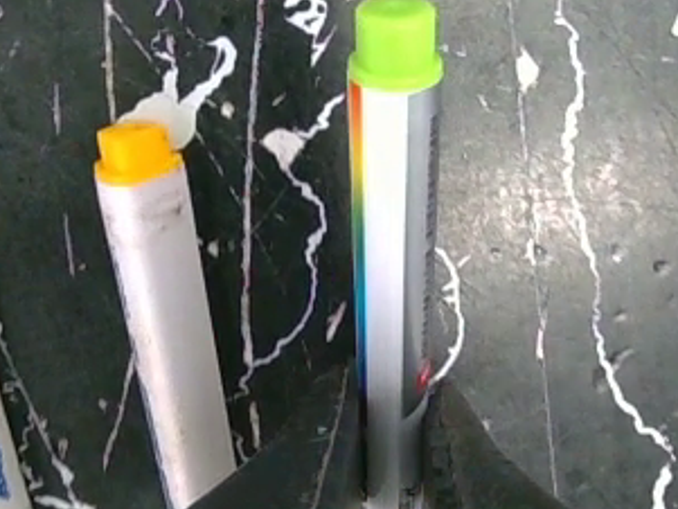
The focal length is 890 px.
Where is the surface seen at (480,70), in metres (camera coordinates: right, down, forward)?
(0.022, -0.029, 0.137)

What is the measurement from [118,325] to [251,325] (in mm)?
22

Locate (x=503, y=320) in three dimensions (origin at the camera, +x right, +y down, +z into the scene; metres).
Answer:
(0.029, 0.012, 0.153)

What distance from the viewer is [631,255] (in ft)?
0.494

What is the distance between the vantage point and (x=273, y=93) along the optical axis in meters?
0.136

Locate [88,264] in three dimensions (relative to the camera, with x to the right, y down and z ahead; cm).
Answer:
(-3.9, 0.2, 14.4)

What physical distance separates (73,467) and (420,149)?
8.4 centimetres

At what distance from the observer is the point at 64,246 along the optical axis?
5.60 inches

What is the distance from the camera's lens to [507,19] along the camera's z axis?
0.134 meters

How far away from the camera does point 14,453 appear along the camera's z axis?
0.151 m

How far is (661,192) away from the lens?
5.77 inches

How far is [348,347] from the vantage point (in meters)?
0.153

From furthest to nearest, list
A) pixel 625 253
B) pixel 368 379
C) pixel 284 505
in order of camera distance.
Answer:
pixel 625 253
pixel 368 379
pixel 284 505

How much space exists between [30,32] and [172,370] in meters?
0.054

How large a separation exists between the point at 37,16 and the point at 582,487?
126mm

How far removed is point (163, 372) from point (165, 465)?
1.8 centimetres

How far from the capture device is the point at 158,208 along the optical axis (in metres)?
0.131

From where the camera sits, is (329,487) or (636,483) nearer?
(329,487)

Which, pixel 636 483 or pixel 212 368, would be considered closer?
pixel 212 368

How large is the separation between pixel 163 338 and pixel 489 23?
7.0cm

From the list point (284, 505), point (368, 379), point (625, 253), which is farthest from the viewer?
point (625, 253)

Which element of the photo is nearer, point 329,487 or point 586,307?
point 329,487

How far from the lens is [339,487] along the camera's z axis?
3.57 inches
